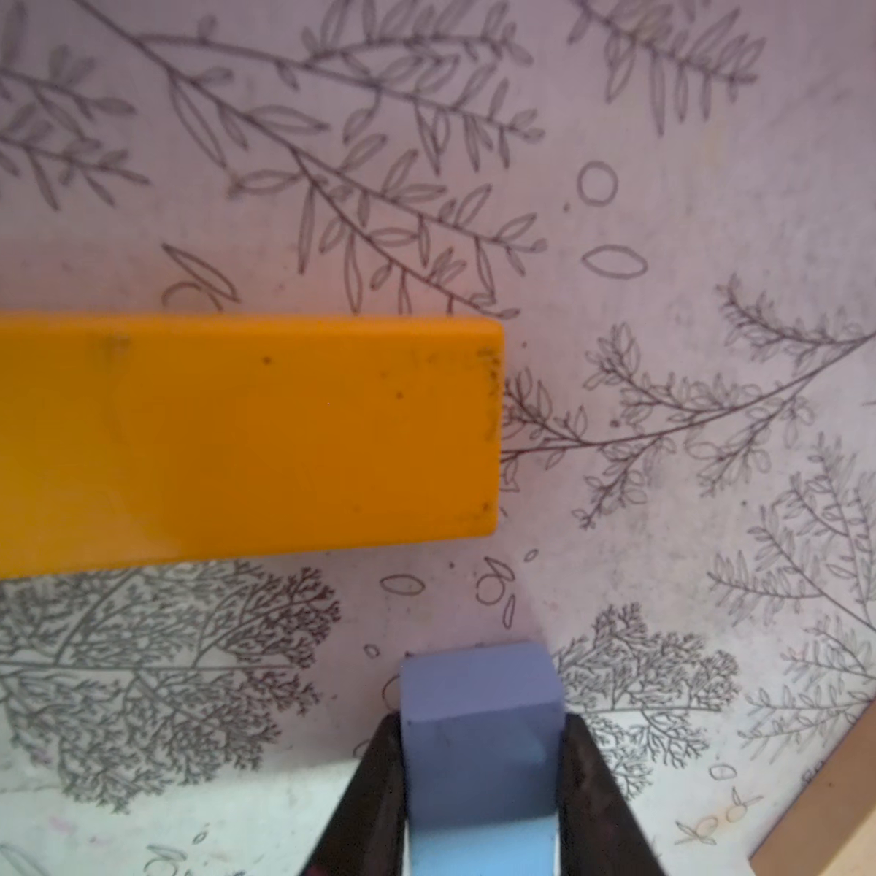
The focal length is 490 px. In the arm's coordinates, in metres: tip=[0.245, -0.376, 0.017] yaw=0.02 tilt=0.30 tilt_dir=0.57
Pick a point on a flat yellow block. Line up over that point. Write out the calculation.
Flat yellow block: pixel (146, 441)
Where the gripper would land: (485, 731)
Offset right in the picture ~ -0.044 m
Offset up in the picture ~ 0.061 m
Picture right, in the arm's axes = (cos(yaw), sin(yaw)) = (cos(0.02), sin(0.02)) = (1.000, 0.020)
Picture up, in the arm's axes = (-sin(yaw), cos(yaw)) = (-0.020, 1.000)
Move = offset right * picture right + offset up * picture up = -0.044 * (1.000, 0.020) + 0.061 * (-0.020, 1.000) = (-0.045, 0.060) m
Goal = tip + move = (0.245, -0.376) + (-0.045, 0.060) = (0.200, -0.316) m
Distance to move = sqrt((-0.045)**2 + 0.060**2) = 0.075 m
Lined up to begin with (within 0.02 m)? 0.075 >= 0.02, so no
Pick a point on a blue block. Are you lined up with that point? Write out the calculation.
Blue block: pixel (479, 707)
Where the gripper would land: (485, 731)
Offset right in the picture ~ -0.004 m
Offset up in the picture ~ 0.015 m
Picture right, in the arm's axes = (cos(yaw), sin(yaw)) = (cos(0.02), sin(0.02)) = (1.000, 0.020)
Picture up, in the arm's axes = (-sin(yaw), cos(yaw)) = (-0.020, 1.000)
Move = offset right * picture right + offset up * picture up = -0.004 * (1.000, 0.020) + 0.015 * (-0.020, 1.000) = (-0.004, 0.015) m
Goal = tip + move = (0.245, -0.376) + (-0.004, 0.015) = (0.241, -0.361) m
Distance to move = sqrt((-0.004)**2 + 0.015**2) = 0.016 m
Lined up (within 0.02 m)? 0.016 < 0.02, so yes
